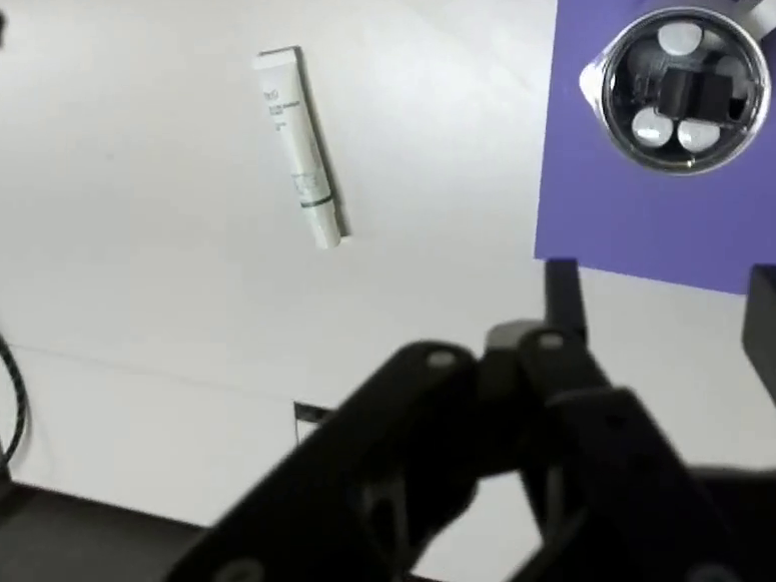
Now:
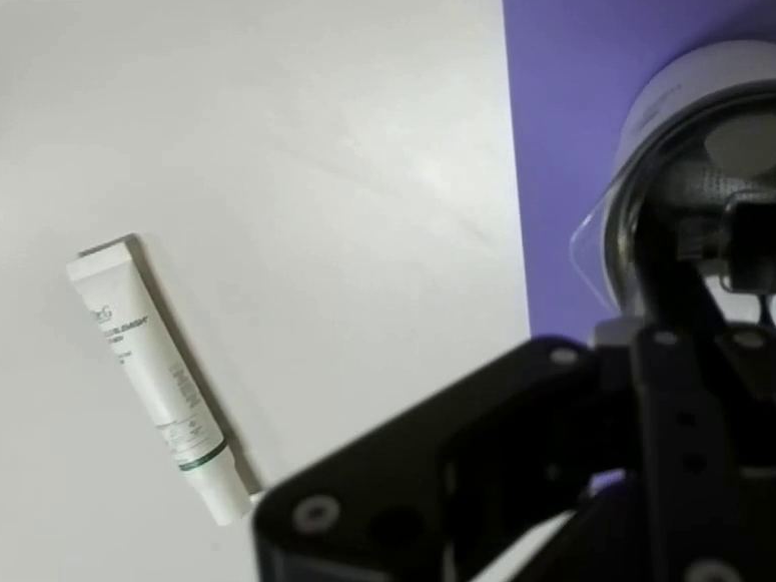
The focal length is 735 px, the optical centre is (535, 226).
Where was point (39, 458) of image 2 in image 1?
[199, 192]
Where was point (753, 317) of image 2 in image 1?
[668, 132]
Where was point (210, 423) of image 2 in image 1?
[325, 182]
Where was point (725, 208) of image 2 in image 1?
[662, 71]
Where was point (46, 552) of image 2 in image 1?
[189, 260]
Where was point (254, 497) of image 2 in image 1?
[343, 238]
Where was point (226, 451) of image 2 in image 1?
[331, 202]
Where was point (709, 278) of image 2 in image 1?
[649, 108]
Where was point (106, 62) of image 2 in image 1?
out of view
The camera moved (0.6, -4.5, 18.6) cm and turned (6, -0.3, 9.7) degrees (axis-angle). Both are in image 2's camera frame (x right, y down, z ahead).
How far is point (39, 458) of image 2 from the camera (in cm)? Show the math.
In image 1: (199, 192)
Lens distortion: small
Without the rotation = (199, 192) rotated by (-6, 0.3, -9.7) degrees = (208, 326)
Parallax in x = 208 − 39 = 169 px
Pixels from centre = 208 − 535 = -327 px
Depth = (focal length × move right − pixels from centre × move ahead) / parallax = (735 × 0.6 − (-327) × 18.6) / 169 = (441 − (-6082.2)) / 169 = 6523.2 / 169 = 38.6 cm
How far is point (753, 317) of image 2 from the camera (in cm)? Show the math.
In image 1: (668, 132)
Lens distortion: small
Without the rotation = (668, 132) rotated by (-6, 0.3, -9.7) degrees = (660, 188)
Parallax in y = 188 − 317 = -129 px
Pixels from centre = 188 − 226 = -38 px
Depth = (focal length × move down − pixels from centre × move ahead) / parallax = (735 × (-4.5) − (-38) × 18.6) / (-129) = (-3307.5 − (-706.8)) / (-129) = -2600.7 / (-129) = 20.2 cm
